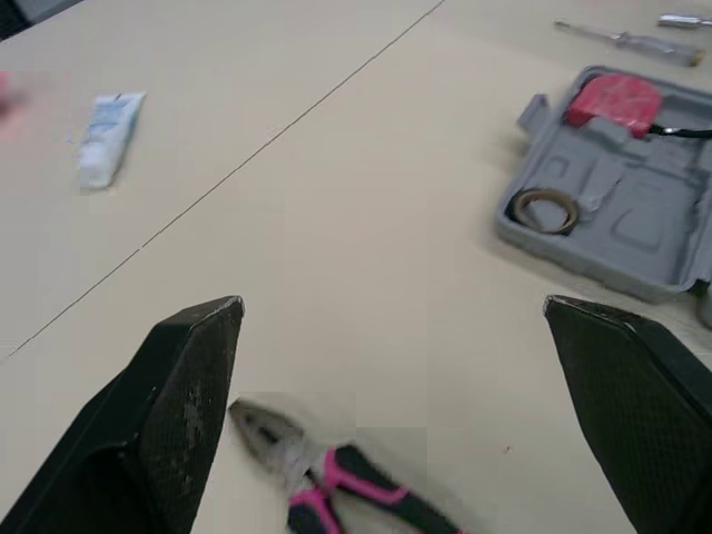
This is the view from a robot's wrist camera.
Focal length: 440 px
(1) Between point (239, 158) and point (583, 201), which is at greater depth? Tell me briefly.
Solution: From the camera's viewpoint, the farther of point (239, 158) and point (583, 201) is point (239, 158).
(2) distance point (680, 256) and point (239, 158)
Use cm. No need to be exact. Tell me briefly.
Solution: The straight-line distance between point (680, 256) and point (239, 158) is 32 cm.
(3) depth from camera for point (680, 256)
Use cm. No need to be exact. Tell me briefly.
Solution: From where the picture was taken, point (680, 256) is about 27 cm away.
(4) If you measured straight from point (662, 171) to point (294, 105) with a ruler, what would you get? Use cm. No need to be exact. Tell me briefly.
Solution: Going straight from point (662, 171) to point (294, 105) covers 30 cm.
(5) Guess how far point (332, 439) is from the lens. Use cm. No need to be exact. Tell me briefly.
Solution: The camera sees point (332, 439) at a depth of 23 cm.
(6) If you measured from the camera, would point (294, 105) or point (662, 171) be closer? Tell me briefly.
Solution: Out of point (294, 105) and point (662, 171), closest to the camera is point (662, 171).
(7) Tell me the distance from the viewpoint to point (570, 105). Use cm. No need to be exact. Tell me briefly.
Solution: Seen from the camera, point (570, 105) lies at a depth of 35 cm.
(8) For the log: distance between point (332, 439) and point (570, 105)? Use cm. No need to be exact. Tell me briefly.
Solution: The Euclidean distance from point (332, 439) to point (570, 105) measures 31 cm.
